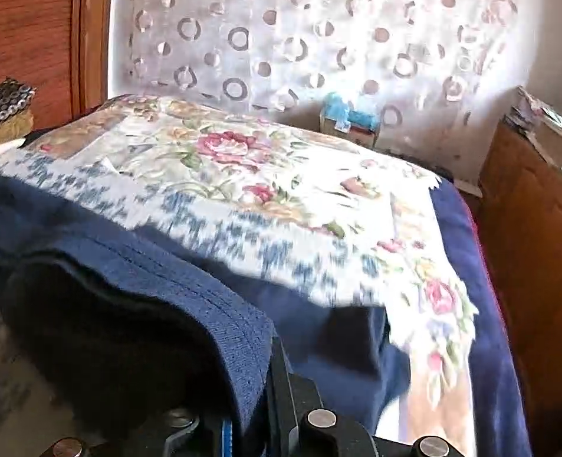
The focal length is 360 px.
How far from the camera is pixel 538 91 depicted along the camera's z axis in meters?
1.683

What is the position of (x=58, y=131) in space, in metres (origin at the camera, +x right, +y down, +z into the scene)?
(-0.796, -0.369, 1.112)

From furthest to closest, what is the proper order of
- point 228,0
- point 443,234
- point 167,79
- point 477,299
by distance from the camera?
point 167,79 > point 228,0 > point 443,234 > point 477,299

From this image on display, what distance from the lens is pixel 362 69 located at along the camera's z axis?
1.898 m

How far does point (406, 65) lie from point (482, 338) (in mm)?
1602

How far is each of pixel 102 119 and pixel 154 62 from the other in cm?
102.0

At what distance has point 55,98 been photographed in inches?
43.37

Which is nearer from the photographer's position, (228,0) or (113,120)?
(113,120)

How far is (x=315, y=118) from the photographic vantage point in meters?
2.107

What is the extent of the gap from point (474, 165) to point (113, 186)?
7.161 feet

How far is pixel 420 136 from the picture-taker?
201.8 centimetres

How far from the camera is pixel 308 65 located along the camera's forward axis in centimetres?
194.3

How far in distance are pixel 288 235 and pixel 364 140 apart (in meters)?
1.605

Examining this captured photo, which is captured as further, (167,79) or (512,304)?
(167,79)

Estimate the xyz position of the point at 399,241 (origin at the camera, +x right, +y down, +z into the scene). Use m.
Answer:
(0.346, 0.033, 1.024)

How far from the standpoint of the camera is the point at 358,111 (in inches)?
77.79

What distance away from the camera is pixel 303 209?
105.5 cm

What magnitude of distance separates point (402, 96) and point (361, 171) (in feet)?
2.934

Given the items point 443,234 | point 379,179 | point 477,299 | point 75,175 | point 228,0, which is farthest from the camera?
point 228,0

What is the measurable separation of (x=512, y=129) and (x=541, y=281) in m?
0.934

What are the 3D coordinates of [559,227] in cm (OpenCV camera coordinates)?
(114.3, -2.9, 116.9)

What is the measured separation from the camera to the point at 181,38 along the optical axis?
193.9cm

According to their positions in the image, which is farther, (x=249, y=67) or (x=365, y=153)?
(x=249, y=67)
